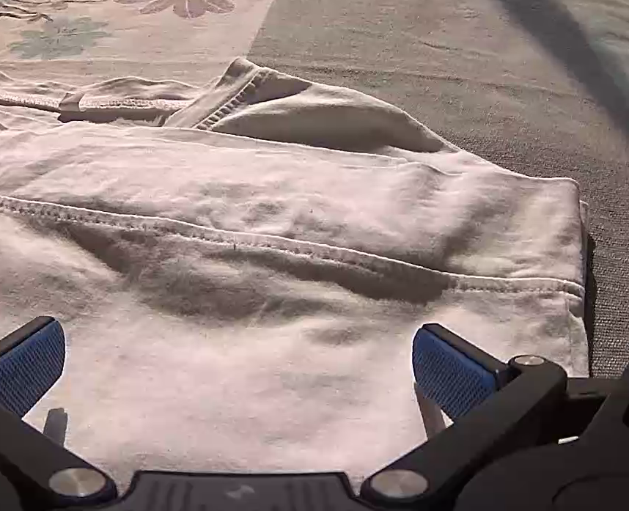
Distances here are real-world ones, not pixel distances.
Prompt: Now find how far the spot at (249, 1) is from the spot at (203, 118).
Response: about 15.9 cm

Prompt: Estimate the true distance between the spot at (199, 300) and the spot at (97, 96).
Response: about 15.1 cm

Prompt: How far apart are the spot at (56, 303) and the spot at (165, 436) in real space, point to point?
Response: about 6.2 cm

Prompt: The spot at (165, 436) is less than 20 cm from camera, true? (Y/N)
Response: Y

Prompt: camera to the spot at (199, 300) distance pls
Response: about 17.3 cm

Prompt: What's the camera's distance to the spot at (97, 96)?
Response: about 26.0 cm

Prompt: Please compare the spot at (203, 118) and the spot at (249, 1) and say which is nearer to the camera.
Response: the spot at (203, 118)

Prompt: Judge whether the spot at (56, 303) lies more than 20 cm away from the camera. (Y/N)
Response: N

